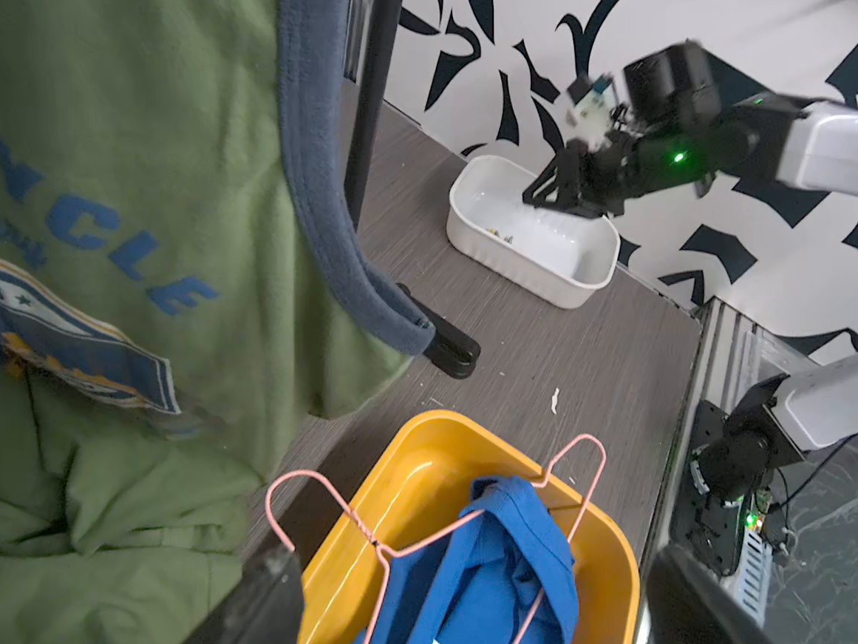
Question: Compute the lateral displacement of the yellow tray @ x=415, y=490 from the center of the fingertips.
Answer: My estimate is 1.9 in left.

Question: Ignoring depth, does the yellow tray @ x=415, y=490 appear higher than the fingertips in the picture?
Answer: Yes.

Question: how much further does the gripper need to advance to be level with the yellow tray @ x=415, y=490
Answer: Roughly 11.5 in ahead of the tips.

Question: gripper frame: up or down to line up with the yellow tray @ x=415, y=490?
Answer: Go down.

